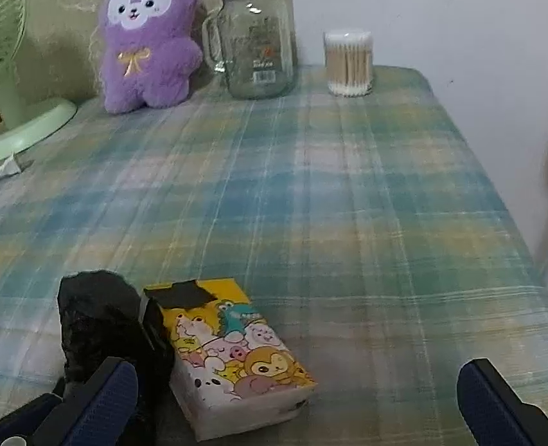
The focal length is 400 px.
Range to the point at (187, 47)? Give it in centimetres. Approx. 45.7 centimetres.
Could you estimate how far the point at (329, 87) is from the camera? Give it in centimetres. Approx. 45.4 centimetres.
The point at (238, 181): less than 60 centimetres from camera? Yes.
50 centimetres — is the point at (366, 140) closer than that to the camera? Yes.
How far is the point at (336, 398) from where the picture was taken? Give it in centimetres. Approx. 16.1 centimetres.
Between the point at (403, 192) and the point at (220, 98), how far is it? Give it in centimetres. Approx. 28.7 centimetres.
